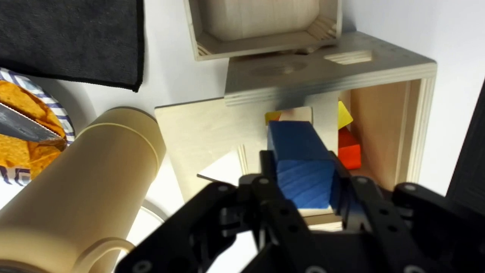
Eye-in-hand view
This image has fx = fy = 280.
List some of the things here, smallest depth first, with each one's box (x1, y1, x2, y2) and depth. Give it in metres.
beige pitcher: [0, 108, 165, 273], 0.202 m
wooden box: [155, 32, 437, 201], 0.231 m
red block: [338, 127, 361, 170], 0.290 m
wooden box: [185, 0, 342, 60], 0.297 m
black cloth: [0, 0, 144, 92], 0.300 m
striped plate: [0, 68, 75, 186], 0.347 m
white plate: [117, 201, 165, 264], 0.419 m

